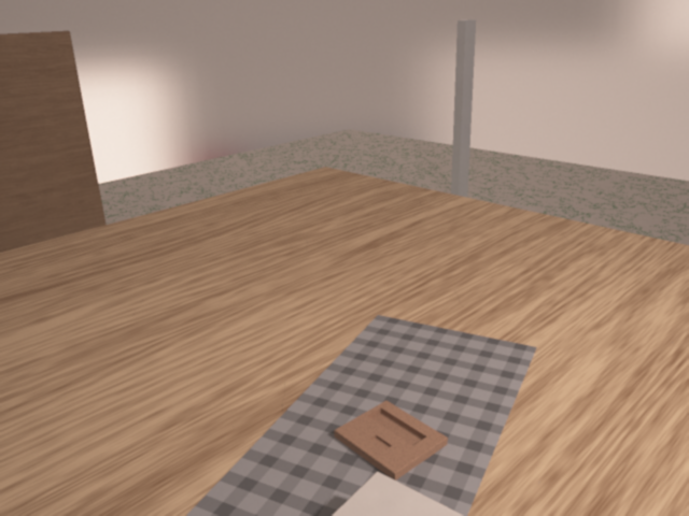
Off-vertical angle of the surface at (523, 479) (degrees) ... 90
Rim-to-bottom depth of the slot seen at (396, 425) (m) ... 0.006
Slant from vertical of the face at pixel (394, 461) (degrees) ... 90
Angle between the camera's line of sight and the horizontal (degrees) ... 22
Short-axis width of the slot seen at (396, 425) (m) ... 0.019
